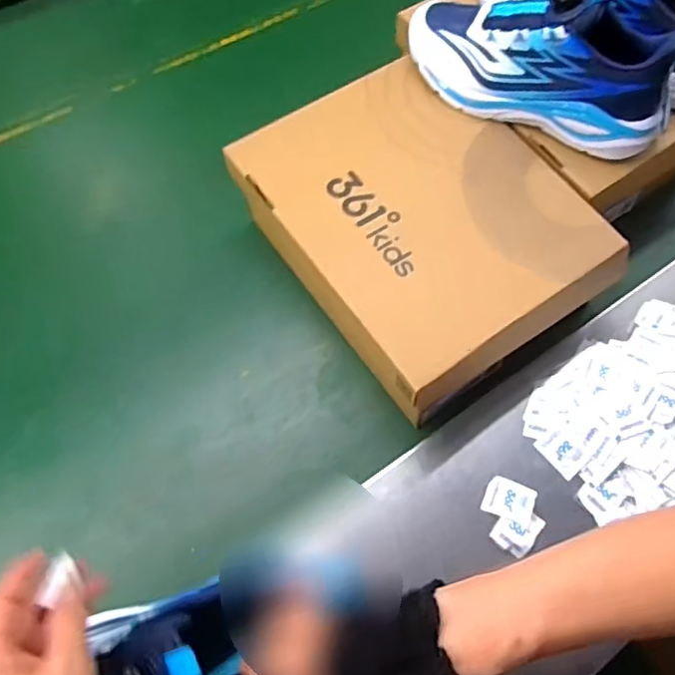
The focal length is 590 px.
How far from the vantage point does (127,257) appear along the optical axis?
2.620ft

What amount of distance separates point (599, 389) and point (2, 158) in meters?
0.748

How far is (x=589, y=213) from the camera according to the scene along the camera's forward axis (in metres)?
0.532

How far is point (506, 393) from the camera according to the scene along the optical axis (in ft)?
1.877

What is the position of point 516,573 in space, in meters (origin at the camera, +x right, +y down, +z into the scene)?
(0.100, 0.131, 0.319)

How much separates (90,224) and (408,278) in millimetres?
484

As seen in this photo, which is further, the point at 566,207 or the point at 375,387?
the point at 375,387

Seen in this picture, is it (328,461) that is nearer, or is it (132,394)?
(328,461)

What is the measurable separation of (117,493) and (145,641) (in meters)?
0.232

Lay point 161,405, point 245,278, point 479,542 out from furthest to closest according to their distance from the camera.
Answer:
point 245,278, point 161,405, point 479,542

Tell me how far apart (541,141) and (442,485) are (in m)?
0.353

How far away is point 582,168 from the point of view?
1.810 feet

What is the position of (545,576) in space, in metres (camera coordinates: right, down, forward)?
(0.115, 0.131, 0.314)

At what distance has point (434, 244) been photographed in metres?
0.530

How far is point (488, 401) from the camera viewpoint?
57.2 cm

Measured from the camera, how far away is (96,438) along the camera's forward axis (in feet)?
2.052

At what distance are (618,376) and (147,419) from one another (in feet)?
1.548

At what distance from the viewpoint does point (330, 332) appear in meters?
0.646

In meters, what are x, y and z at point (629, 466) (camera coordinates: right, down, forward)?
(0.269, 0.118, 0.513)

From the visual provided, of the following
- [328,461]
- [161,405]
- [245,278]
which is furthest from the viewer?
[245,278]

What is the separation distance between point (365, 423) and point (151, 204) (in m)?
0.427

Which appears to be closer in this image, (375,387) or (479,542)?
(479,542)

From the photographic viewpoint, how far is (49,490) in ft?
1.953
